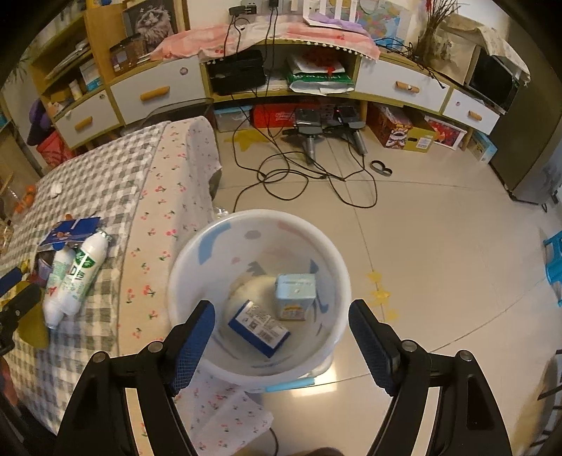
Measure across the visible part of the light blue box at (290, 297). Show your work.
Real size ≈ 5.0 cm
Edge pixels: (275, 297), (316, 297)
Size in pixels = 316 - 275 = 41 px
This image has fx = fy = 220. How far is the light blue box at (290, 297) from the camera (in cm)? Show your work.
Depth = focal length × real size / size in pixels = 220 × 5.0 / 41 = 26.8 cm
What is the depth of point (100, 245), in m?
0.190
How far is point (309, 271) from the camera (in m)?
0.295
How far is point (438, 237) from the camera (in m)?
0.596
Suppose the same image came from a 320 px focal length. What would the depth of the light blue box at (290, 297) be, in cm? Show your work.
Depth = focal length × real size / size in pixels = 320 × 5.0 / 41 = 39.0 cm
